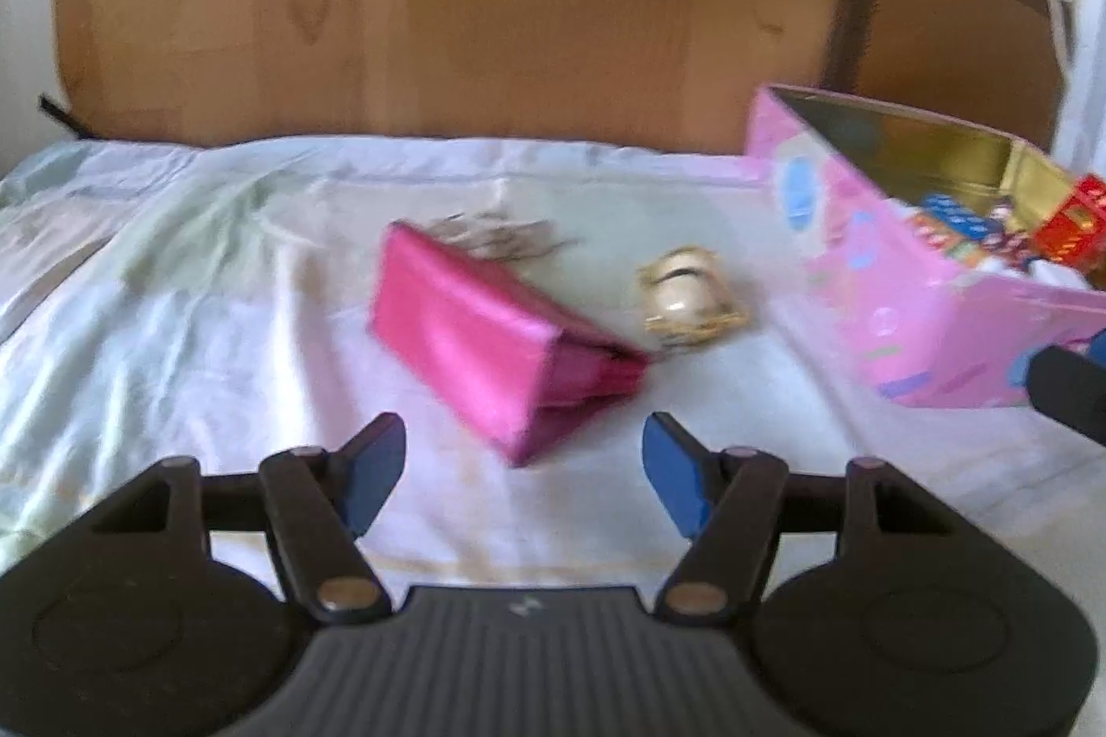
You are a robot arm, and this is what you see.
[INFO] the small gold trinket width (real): 4.3 centimetres
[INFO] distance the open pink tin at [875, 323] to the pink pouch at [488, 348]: 17.5 centimetres
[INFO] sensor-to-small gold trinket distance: 24.7 centimetres
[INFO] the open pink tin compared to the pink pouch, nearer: the pink pouch
